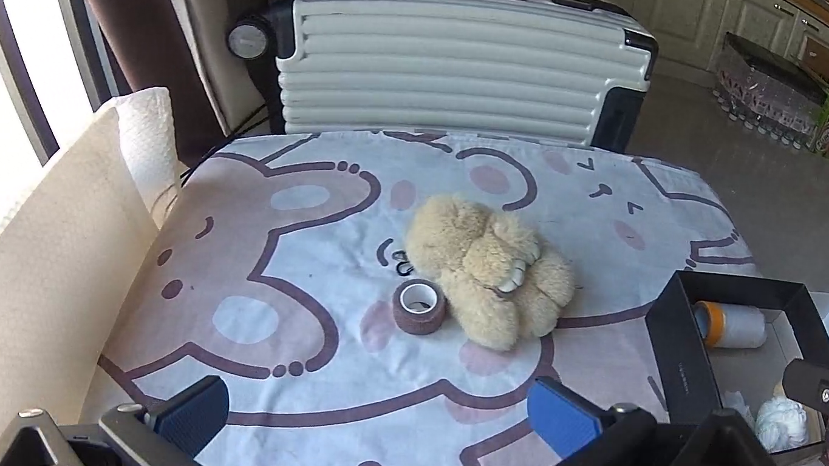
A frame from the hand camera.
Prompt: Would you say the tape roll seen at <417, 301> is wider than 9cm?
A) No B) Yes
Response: A) No

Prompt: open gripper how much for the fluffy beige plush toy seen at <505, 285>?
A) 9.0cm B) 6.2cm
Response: A) 9.0cm

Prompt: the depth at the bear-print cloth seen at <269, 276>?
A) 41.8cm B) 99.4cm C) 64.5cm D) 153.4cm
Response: A) 41.8cm

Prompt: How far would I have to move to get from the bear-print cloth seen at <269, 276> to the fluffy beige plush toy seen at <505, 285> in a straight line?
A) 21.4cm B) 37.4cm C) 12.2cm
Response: A) 21.4cm

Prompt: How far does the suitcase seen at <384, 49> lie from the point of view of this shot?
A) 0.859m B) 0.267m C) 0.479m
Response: C) 0.479m

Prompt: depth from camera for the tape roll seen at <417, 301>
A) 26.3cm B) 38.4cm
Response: B) 38.4cm

